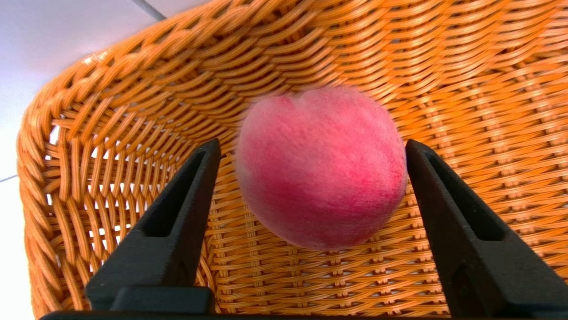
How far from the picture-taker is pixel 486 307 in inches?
2.53

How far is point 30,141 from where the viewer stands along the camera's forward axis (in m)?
0.12

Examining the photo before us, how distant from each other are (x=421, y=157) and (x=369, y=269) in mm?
81

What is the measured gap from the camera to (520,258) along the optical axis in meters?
0.07

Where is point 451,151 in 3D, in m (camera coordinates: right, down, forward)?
(0.088, -0.005, 0.151)

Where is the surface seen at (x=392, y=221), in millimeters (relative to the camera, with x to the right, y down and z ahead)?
(58, 32, 157)

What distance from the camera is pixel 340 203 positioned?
107 mm

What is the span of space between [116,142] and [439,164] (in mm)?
149

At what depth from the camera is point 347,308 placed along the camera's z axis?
0.526 ft

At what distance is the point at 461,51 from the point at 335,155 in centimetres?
8.7

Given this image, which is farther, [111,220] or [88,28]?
[111,220]

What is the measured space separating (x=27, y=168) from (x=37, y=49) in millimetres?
50

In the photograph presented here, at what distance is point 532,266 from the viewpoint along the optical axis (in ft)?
0.21

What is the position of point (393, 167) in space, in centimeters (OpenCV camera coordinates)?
(4.1, 0.2, 11.0)

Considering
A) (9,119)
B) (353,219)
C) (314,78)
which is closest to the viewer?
(353,219)

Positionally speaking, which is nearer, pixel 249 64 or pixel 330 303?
pixel 249 64

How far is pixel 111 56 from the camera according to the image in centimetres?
11.6

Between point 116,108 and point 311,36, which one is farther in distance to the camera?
point 116,108

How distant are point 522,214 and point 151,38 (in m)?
0.19

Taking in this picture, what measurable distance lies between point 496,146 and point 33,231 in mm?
219

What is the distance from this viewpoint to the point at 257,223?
178mm

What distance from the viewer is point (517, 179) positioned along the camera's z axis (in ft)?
0.47

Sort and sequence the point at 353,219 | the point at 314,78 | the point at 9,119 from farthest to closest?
the point at 9,119, the point at 314,78, the point at 353,219
